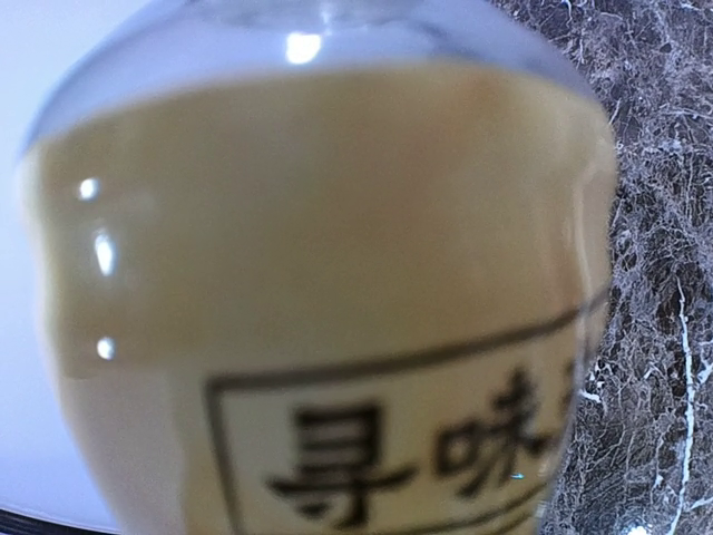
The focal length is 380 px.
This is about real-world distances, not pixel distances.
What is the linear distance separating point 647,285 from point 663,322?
38 millimetres

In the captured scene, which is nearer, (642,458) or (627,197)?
(642,458)

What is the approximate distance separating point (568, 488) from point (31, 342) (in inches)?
26.61

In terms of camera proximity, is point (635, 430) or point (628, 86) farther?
point (628, 86)

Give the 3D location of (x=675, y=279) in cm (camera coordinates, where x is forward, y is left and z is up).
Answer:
(25.2, -29.1, -0.9)

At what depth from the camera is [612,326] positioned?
0.977 feet

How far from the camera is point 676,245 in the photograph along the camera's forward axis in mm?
256

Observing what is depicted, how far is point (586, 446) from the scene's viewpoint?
28.0cm

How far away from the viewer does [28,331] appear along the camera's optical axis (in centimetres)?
40.3

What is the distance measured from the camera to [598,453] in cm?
26.7

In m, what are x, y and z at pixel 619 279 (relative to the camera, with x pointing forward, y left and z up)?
(0.302, -0.262, -0.010)

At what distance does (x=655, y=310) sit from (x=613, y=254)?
74 mm

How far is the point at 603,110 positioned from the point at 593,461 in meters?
0.38

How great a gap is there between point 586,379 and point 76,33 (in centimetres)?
79.9

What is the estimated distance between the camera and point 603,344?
300 mm

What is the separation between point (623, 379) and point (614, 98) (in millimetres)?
312

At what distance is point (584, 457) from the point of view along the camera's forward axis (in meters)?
0.28

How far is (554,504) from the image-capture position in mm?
282

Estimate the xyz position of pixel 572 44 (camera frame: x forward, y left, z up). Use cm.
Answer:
(40.2, -31.1, 31.1)

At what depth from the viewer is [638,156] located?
0.30 m
